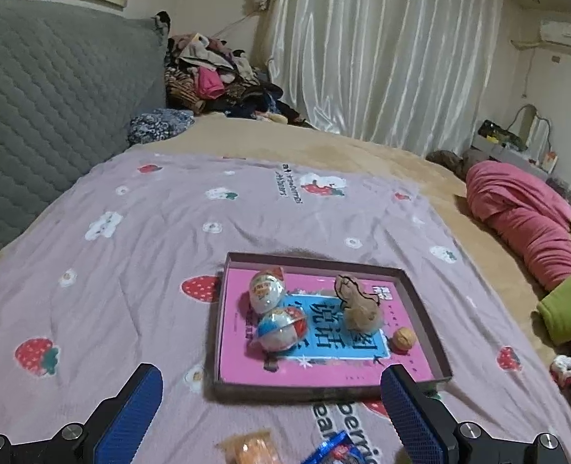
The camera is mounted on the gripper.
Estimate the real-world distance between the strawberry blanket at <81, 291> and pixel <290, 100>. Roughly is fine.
about 2373 millimeters
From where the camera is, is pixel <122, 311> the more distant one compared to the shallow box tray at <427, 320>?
no
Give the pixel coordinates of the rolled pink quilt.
<526, 221>
